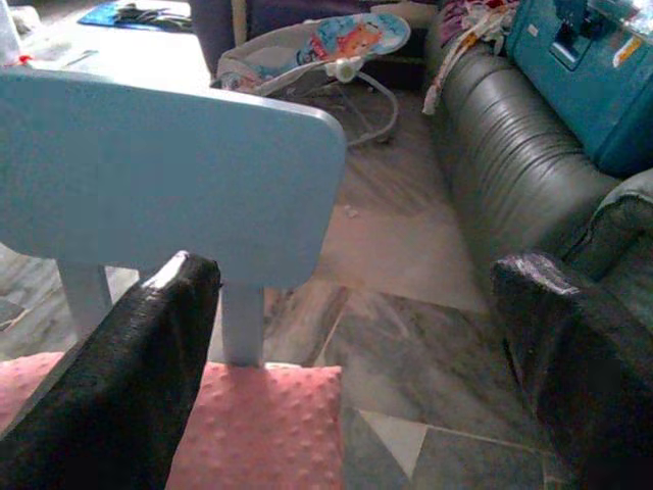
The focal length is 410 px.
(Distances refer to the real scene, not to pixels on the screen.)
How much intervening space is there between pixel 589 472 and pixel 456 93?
47.23 inches

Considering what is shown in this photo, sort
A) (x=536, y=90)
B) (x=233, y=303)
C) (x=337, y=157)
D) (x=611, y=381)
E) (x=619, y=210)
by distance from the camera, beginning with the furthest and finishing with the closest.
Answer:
(x=536, y=90) > (x=619, y=210) > (x=233, y=303) > (x=337, y=157) > (x=611, y=381)

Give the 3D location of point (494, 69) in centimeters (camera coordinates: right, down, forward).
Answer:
(42.0, -42.7, 103.1)

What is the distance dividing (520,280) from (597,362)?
0.080 feet

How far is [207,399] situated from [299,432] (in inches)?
4.12

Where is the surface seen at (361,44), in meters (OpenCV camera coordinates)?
(0.124, -0.688, 1.447)

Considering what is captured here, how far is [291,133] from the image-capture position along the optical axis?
33.7 centimetres

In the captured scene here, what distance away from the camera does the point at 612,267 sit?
0.599 meters

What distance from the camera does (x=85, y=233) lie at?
1.357 feet

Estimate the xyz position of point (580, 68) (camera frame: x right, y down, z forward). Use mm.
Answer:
(461, -313, 750)

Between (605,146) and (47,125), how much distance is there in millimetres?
753

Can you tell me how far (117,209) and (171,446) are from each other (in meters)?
0.366

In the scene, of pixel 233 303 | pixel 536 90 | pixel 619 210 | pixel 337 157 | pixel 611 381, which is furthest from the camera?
pixel 536 90

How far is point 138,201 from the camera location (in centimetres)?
38.5

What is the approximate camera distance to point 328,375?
510 millimetres

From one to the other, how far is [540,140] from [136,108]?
0.729 m

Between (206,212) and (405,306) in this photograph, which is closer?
(206,212)

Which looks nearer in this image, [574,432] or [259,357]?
[574,432]

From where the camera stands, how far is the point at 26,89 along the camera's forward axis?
33.5 centimetres

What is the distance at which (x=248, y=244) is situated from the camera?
1.331ft

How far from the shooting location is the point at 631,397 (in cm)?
6.1

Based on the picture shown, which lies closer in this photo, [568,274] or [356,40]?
[568,274]

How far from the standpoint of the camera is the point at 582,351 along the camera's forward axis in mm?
70
